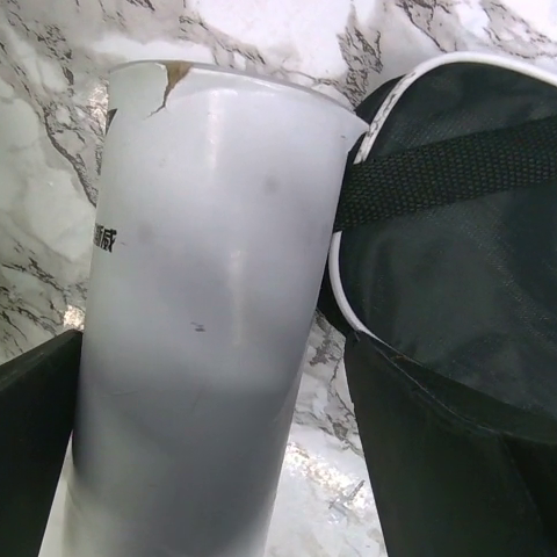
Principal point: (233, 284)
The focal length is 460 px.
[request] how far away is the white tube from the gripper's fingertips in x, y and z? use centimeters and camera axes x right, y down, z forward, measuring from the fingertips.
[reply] (0.4, -4.6, -4.9)
